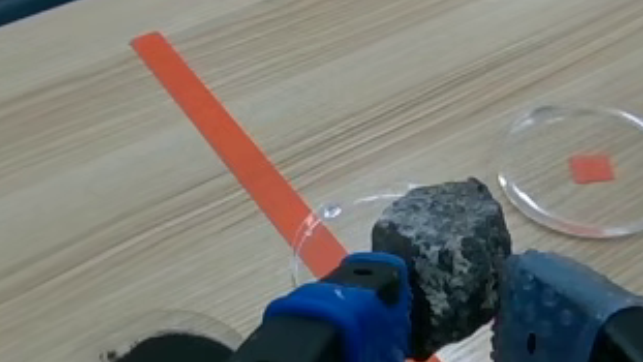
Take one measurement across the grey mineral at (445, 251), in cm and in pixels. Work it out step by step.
Actual size ≈ 3.2 cm
Endpoints: (422, 187), (474, 333)
Size in pixels = √((474 − 422)² + (333 − 187)²) = 155 px
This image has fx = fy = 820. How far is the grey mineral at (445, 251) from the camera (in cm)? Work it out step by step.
Distance = focal length × actual size ÷ size in pixels = 820 × 3.2 ÷ 155 = 16.9 cm
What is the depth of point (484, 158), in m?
0.419
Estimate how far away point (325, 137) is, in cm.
43.2
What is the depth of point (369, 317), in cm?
12.5
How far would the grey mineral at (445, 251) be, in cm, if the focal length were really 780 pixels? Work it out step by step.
Distance = focal length × actual size ÷ size in pixels = 780 × 3.2 ÷ 155 = 16.1 cm
